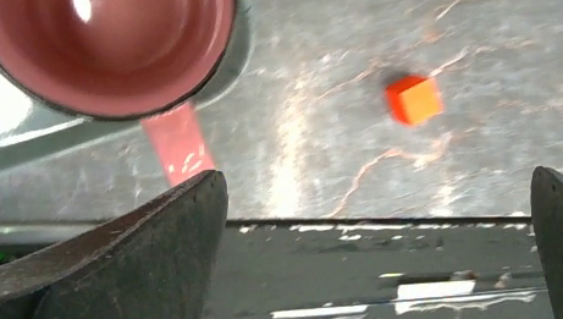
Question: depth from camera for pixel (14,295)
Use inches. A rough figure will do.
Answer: It's 3 inches away.

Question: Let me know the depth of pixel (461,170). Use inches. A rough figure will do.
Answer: 15 inches.

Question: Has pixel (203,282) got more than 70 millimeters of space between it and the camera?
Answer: Yes.

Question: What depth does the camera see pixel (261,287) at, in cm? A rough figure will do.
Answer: The camera is 37 centimeters from pixel (261,287).

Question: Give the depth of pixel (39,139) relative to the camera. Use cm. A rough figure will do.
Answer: It's about 31 centimeters away.

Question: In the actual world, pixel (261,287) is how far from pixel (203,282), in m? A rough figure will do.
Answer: Estimated: 0.23 meters.

